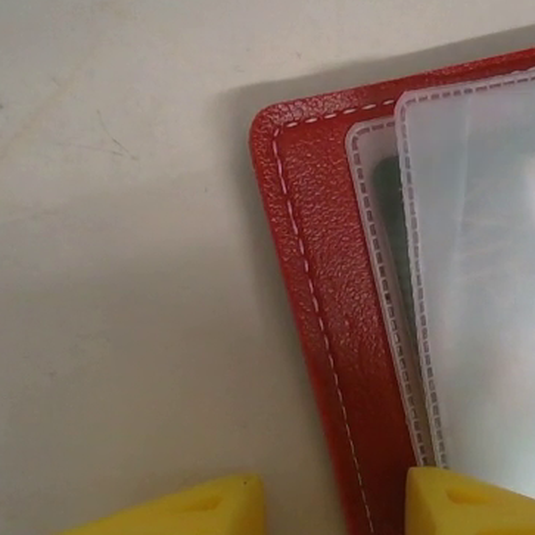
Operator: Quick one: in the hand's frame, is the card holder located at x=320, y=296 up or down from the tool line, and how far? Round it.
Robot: 3 centimeters up
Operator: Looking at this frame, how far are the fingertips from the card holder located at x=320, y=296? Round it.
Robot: 3 centimeters
